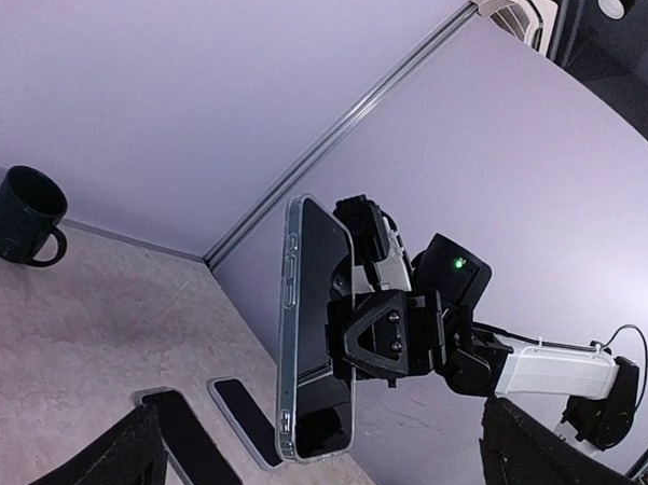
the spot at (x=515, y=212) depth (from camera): 71.1 centimetres
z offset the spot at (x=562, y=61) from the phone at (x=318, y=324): 214.2 centimetres
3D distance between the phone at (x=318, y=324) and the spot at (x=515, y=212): 65.2 centimetres
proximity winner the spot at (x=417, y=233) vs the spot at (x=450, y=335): The spot at (x=450, y=335)
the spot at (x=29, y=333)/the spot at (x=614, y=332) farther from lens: The spot at (x=614, y=332)
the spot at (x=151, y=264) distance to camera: 63.4 centimetres
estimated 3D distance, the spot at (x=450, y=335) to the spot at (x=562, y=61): 304.1 centimetres
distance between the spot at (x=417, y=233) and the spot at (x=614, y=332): 46.9 centimetres
